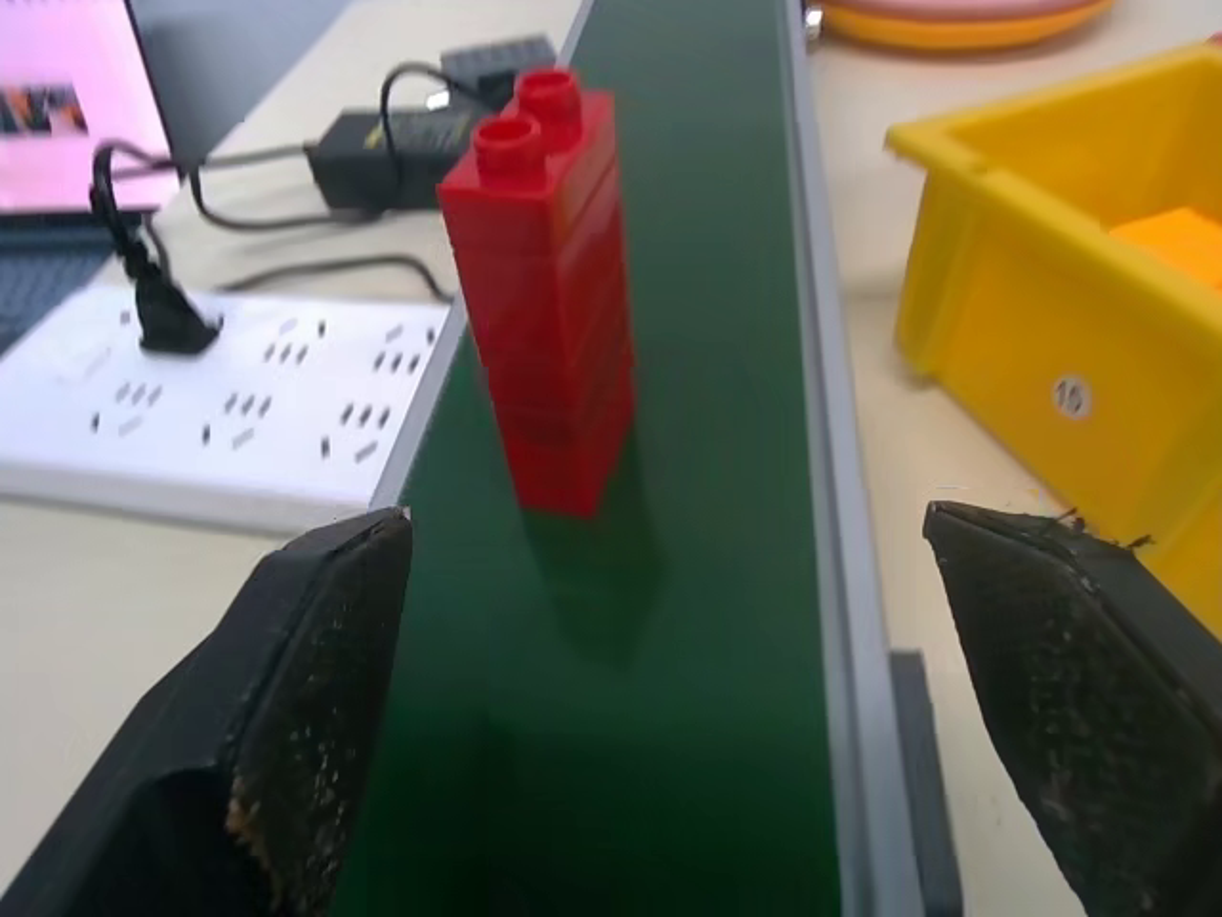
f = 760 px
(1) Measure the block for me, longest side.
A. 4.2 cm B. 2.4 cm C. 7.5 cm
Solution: C
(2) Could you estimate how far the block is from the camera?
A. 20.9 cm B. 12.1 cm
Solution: B
